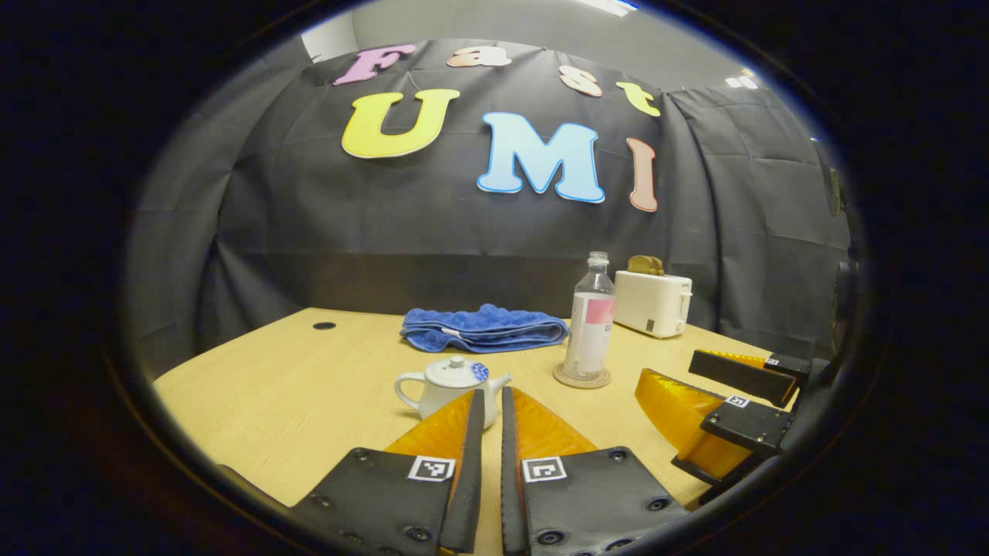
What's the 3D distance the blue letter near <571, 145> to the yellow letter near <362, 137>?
0.604 m.
